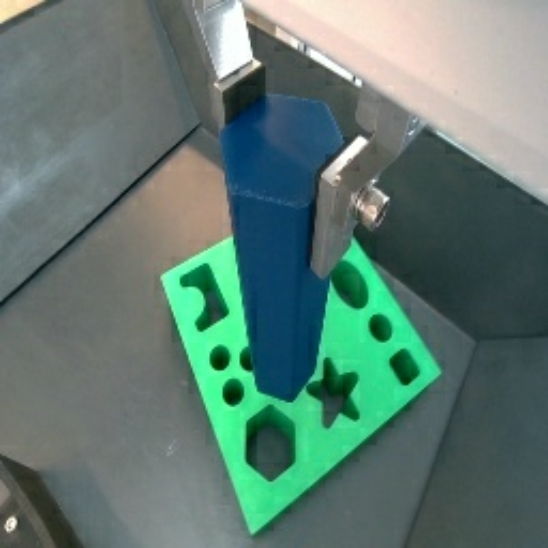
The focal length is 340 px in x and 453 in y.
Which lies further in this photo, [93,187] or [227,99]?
[93,187]

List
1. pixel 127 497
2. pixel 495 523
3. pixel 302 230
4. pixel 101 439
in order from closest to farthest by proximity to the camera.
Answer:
pixel 302 230
pixel 495 523
pixel 127 497
pixel 101 439

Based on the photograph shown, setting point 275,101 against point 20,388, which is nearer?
point 275,101

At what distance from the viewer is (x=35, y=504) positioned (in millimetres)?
288

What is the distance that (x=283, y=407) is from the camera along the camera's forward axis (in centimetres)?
33.2

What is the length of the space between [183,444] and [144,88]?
1.337 feet

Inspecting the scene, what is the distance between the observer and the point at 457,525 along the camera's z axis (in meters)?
0.31

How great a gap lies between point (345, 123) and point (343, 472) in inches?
11.99

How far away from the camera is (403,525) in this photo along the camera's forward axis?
0.34 m

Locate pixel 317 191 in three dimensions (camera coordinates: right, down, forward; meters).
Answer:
(0.017, -0.020, 0.111)

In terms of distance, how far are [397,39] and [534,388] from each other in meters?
0.39

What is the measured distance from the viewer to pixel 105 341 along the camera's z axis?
1.343 feet

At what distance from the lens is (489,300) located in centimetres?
39.3

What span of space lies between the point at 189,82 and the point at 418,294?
0.44 metres

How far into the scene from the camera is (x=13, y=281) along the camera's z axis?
0.43 m

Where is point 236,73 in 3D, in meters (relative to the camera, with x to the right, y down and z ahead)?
(-0.012, -0.058, 0.128)

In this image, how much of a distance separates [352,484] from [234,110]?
32.3cm

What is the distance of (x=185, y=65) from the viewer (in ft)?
1.78

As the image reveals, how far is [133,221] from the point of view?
489mm

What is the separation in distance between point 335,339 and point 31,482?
12.44 inches

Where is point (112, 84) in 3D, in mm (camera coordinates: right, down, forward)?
(-234, -214, 498)

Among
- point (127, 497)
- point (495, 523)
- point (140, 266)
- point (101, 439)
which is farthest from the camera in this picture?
point (140, 266)

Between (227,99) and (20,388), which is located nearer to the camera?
(227,99)
